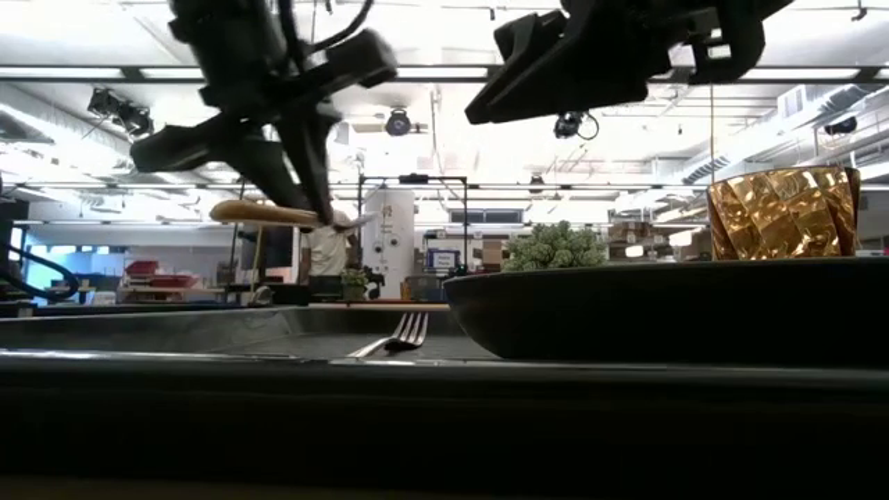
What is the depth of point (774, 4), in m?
0.28
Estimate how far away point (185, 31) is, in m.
0.27
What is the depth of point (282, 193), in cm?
29.9
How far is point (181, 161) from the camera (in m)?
0.34
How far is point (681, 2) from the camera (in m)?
0.21
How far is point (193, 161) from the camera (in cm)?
34.3
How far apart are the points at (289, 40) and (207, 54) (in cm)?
6.1
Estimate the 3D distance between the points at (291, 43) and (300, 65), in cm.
1.8
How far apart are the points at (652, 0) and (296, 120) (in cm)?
21.0
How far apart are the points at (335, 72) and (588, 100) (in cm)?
14.4
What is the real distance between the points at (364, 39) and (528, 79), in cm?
9.9
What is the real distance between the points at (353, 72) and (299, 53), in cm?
8.0
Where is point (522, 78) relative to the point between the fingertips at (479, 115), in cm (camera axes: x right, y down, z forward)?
2.0, -1.3, -2.0
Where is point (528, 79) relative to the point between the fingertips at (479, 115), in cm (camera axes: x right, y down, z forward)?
2.3, -1.3, -1.9
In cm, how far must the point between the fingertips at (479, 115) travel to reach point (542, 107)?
3.4
